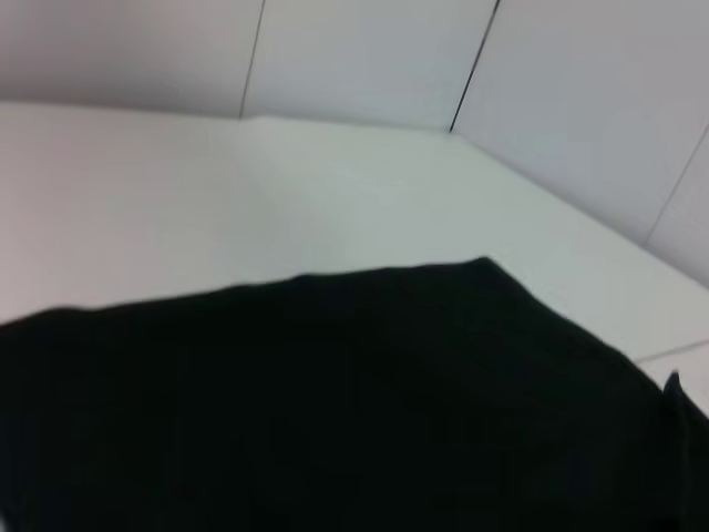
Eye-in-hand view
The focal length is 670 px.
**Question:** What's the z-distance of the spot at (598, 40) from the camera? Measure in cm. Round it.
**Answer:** Looks like 93cm.

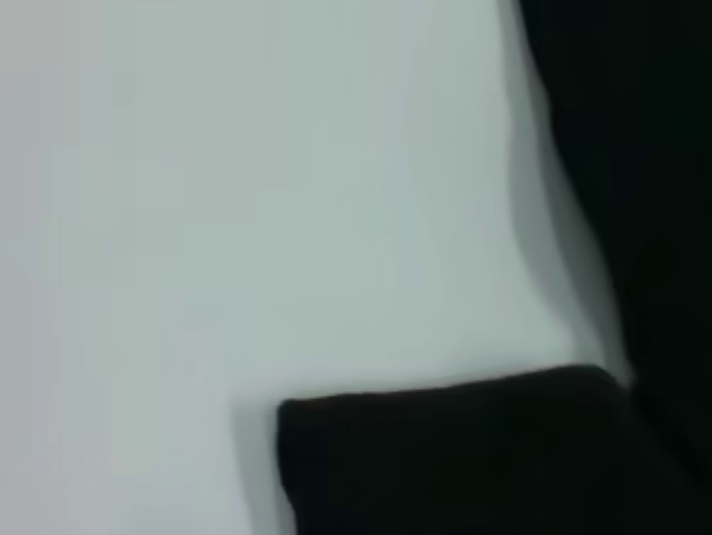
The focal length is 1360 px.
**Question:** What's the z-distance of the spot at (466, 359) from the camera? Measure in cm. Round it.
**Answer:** Looks like 26cm.

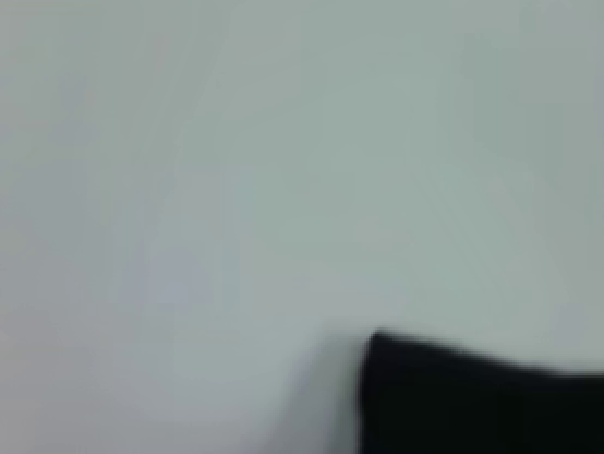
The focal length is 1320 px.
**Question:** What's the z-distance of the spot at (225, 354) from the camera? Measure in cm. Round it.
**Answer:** Looks like 26cm.

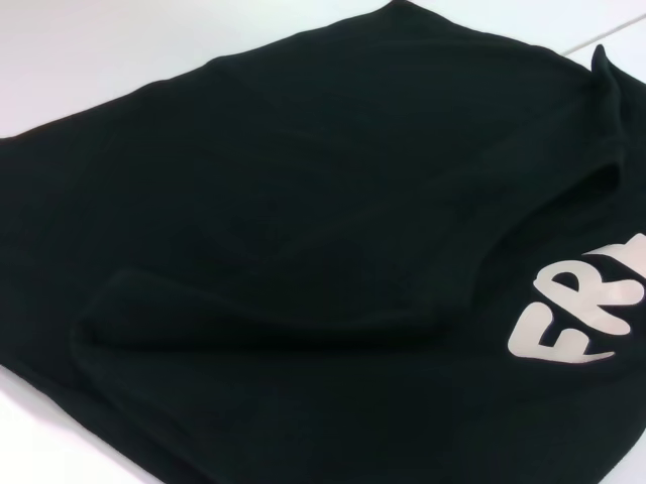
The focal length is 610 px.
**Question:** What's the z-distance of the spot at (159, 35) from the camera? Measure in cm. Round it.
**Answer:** Looks like 56cm.

